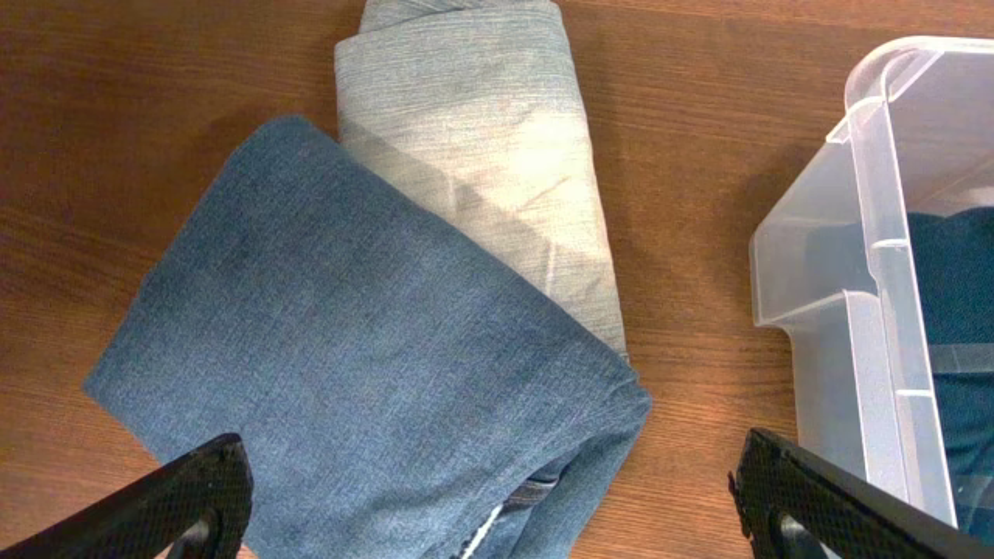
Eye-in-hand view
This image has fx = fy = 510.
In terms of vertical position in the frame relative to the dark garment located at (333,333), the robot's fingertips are further down.
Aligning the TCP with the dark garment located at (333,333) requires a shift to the left.
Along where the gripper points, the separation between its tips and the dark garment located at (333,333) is 12cm.
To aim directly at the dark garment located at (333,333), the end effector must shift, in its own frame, down.
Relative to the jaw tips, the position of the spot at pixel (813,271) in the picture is higher.
